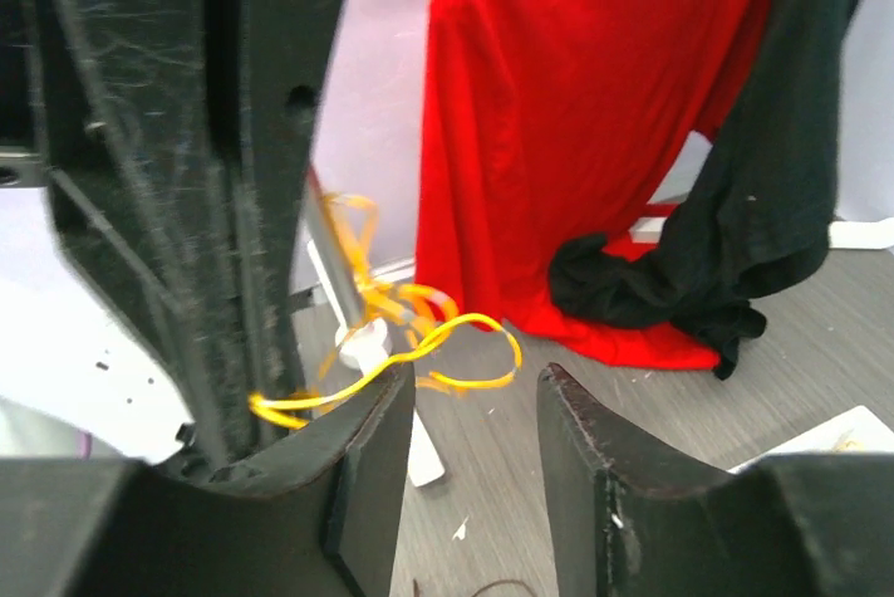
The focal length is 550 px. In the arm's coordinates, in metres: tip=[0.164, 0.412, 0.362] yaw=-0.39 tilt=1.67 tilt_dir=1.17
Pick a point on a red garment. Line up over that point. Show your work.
Red garment: pixel (576, 84)
Going straight down, the gripper lands: below the picture
Gap right in the picture ~ 0.077 m
Gap up in the picture ~ 0.330 m
Picture right, in the arm's axes = (cos(yaw), sin(yaw)) = (cos(-0.39), sin(-0.39)) = (0.925, -0.380)
Picture up, in the arm's axes = (-sin(yaw), cos(yaw)) = (0.380, 0.925)
Move = gap right * picture right + gap up * picture up = 0.077 * (0.925, -0.380) + 0.330 * (0.380, 0.925) = (0.197, 0.276) m
New position = tip + move = (0.164, 0.412) + (0.197, 0.276) = (0.361, 0.688) m
Distance to move = sqrt(0.197**2 + 0.276**2) = 0.339 m
Lined up already (within 0.02 m)? 0.339 >= 0.02, so no
